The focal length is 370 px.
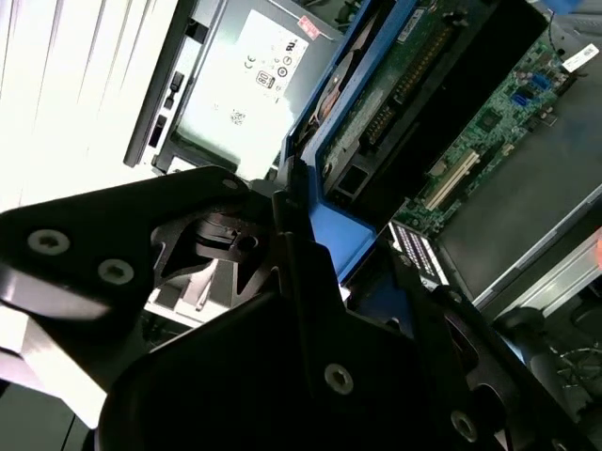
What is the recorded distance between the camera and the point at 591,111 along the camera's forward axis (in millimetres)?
353

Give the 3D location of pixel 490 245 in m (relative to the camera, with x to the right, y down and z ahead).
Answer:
(0.196, 0.023, 0.381)

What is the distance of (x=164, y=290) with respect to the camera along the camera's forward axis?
0.55 m

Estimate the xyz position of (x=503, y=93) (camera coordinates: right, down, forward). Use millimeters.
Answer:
(220, -141, 398)

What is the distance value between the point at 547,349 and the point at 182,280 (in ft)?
1.84

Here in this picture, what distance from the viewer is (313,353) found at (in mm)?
69

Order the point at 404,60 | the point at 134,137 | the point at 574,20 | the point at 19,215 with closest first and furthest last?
the point at 19,215, the point at 404,60, the point at 134,137, the point at 574,20

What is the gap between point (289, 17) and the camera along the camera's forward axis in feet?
0.79

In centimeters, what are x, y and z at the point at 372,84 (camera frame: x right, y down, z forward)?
(2.8, -5.3, 14.2)

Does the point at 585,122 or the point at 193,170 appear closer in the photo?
the point at 193,170

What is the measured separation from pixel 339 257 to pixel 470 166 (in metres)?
0.36

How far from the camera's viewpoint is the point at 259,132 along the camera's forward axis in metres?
0.28

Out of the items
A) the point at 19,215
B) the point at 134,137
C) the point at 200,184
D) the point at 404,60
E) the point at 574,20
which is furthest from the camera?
the point at 574,20

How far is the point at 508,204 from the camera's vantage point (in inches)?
15.42

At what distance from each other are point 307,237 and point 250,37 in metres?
0.19

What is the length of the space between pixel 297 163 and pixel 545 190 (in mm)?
302

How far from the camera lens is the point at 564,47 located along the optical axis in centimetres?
37.4

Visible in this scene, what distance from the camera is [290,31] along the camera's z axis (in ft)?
0.80

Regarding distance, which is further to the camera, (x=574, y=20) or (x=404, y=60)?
(x=574, y=20)

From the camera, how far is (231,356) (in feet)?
0.22

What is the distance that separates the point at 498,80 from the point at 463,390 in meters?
0.09

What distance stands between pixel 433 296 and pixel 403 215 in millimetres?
366

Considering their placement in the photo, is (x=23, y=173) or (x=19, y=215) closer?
(x=19, y=215)
